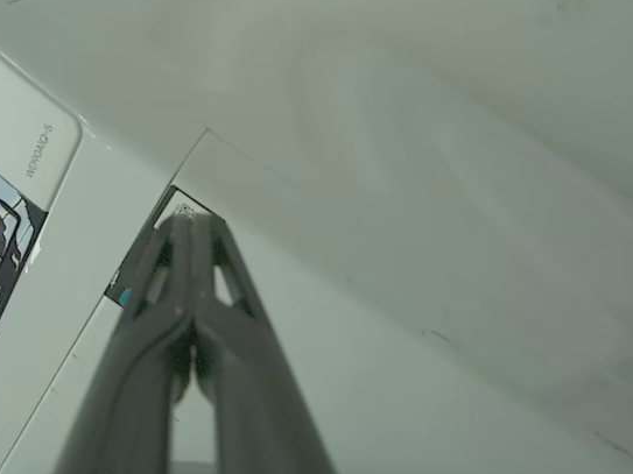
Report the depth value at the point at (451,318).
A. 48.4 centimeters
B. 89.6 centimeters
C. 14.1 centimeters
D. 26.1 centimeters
D
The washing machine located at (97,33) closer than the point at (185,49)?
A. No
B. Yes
B
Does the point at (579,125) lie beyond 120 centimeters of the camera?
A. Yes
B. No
B
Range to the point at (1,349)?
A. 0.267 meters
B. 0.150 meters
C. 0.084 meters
A
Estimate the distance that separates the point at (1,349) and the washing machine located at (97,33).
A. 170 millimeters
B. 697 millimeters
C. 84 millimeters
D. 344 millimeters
A
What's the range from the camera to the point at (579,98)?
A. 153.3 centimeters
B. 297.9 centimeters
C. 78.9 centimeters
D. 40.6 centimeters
C
